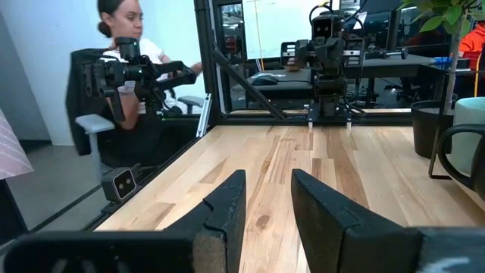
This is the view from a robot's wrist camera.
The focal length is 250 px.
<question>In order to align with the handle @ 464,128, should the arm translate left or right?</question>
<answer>Right</answer>
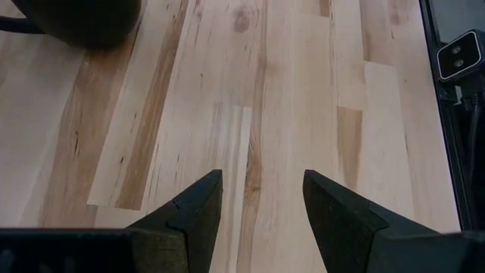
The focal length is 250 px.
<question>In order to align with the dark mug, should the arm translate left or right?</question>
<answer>Left</answer>
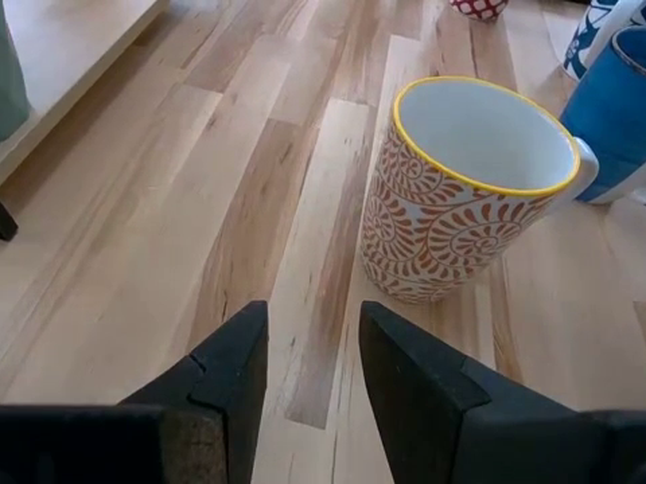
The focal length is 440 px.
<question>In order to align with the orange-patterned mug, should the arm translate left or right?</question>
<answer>Right</answer>
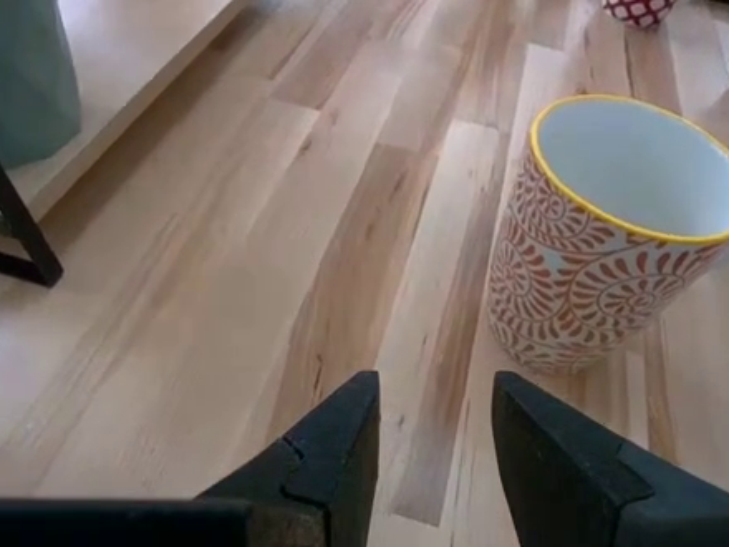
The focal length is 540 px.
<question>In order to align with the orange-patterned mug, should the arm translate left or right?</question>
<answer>Right</answer>
